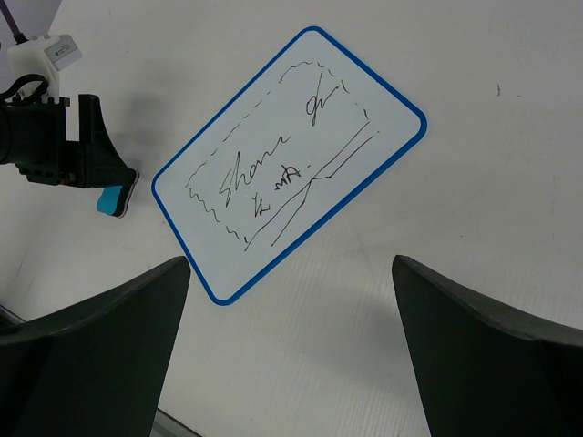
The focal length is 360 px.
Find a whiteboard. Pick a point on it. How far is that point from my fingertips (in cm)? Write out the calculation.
Where the fingertips would meet: at (289, 265), depth ≈ 14.9 cm
Whiteboard: at (291, 155), depth ≈ 39.8 cm
Ahead = object depth − fingertip depth = 39.8 − 14.9 = 24.9 cm
Right of the fingertips ≈ 0.1 cm
Down from the fingertips ≈ -9.4 cm
Straight-line distance = √(ahead² + right² + down²) = √(24.9² + 0.1² + (-9.4)²) = 26.6 cm
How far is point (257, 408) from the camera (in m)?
0.350
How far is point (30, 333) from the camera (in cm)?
7.1
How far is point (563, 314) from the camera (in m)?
0.271
